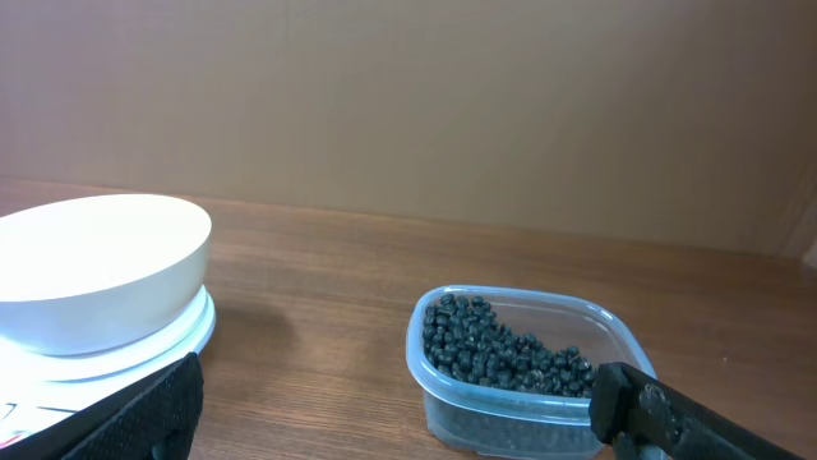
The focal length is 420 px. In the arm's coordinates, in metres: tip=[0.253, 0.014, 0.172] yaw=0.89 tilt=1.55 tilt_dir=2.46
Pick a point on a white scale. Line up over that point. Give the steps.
White scale: pixel (52, 385)
Where the gripper would land: below the image
Gap right in the image ≈ -0.230 m
Gap up in the image ≈ 0.134 m
Image right, in the arm's axes = (cos(yaw), sin(yaw)) = (cos(0.89), sin(0.89)) = (0.629, 0.777)
Image up, in the arm's axes = (-sin(yaw), cos(yaw)) = (-0.777, 0.629)
Move = gap right × image right + gap up × image up = -0.230 × (0.629, 0.777) + 0.134 × (-0.777, 0.629) = (-0.249, -0.094) m
Goal = tip + move = (0.253, 0.014) + (-0.249, -0.094) = (0.004, -0.080) m
Distance to move = √((-0.249)² + (-0.094)²) = 0.266 m
Lined up to begin with (within 0.02 m)? 0.266 ≥ 0.02, so no
